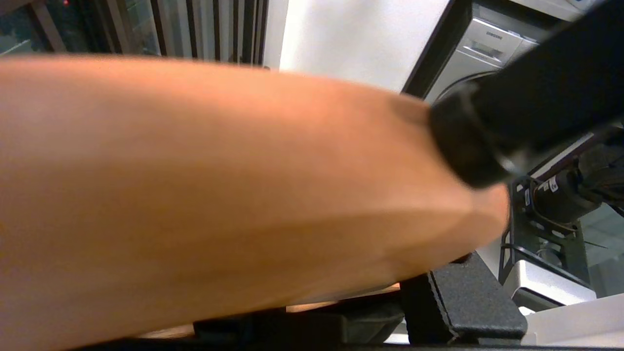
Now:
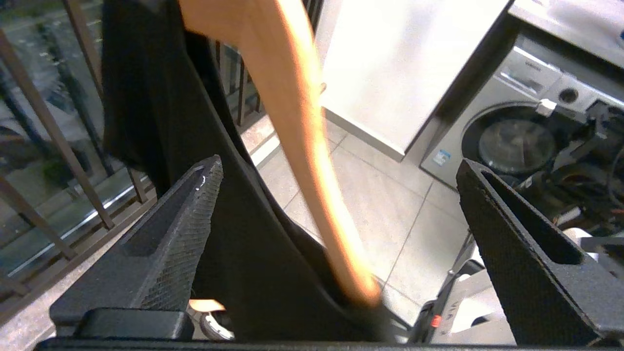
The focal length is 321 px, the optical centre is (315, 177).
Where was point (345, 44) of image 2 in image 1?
[295, 39]
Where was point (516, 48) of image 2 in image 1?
[475, 19]
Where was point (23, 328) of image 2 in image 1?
out of view
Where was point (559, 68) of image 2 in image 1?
[520, 34]
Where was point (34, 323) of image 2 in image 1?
out of view
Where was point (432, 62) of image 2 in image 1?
[390, 44]
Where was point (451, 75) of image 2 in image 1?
[411, 55]
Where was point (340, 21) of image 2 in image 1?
[285, 16]
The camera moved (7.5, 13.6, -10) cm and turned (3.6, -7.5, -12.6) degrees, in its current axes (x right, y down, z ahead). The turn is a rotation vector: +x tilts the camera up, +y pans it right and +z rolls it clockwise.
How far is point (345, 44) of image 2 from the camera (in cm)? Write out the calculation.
In image 1: (295, 39)
Lens distortion: small
Corrected for the turn = (295, 39) rotated by (-3.6, 7.5, 12.6) degrees = (365, 65)
Disparity in y = 65 - 44 = 21 px
Pixels from centre = 65 - 177 = -112 px
Depth = (focal length · move down - pixels from centre · move ahead) / disparity = (321 · 13.6 - (-112) · (-10)) / 21 = (4365.6 - 1120) / 21 = 3245.6 / 21 = 154.6 cm
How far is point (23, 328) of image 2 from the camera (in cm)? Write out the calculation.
In image 1: out of view, so can't triangulate
Depth by eye ≈ 84.9 cm
